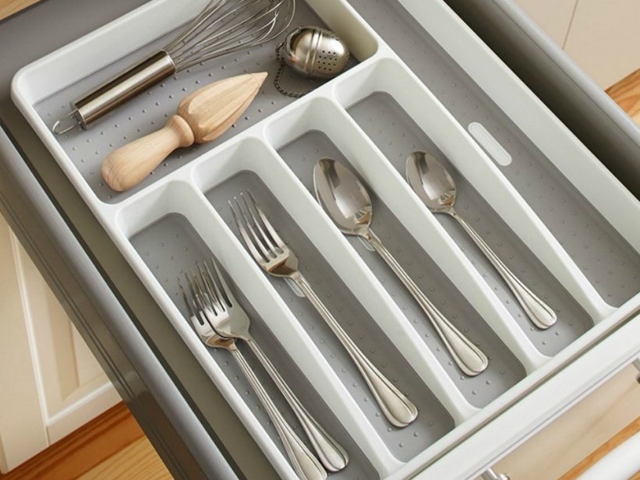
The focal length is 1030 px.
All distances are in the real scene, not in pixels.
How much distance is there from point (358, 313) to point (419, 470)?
0.47 ft

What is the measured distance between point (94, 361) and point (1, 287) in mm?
247

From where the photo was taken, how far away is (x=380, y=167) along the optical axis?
863 mm

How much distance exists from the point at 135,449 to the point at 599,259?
35.8 inches

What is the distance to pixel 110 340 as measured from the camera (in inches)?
30.6

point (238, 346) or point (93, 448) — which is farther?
point (93, 448)

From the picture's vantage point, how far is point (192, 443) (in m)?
0.71

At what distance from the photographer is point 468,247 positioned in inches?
34.0

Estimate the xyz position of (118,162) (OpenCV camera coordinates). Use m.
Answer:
(-0.16, -0.06, 0.84)

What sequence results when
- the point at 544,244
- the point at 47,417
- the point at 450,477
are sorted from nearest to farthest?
the point at 450,477 < the point at 544,244 < the point at 47,417

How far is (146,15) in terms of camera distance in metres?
0.93

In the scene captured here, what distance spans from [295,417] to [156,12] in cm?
40

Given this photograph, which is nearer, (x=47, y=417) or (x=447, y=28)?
(x=447, y=28)

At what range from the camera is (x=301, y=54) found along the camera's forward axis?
91 centimetres

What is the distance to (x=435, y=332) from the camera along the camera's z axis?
818mm

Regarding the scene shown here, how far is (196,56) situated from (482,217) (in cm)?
30

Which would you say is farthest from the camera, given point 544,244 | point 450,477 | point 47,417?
point 47,417

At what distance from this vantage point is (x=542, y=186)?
2.94 feet

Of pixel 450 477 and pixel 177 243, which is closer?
pixel 450 477

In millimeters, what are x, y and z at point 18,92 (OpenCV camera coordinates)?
(-256, -125, 875)

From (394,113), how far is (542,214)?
0.54 ft

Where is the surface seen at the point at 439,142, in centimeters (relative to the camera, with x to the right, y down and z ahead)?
(11, -9, 91)

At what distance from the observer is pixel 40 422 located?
140 centimetres
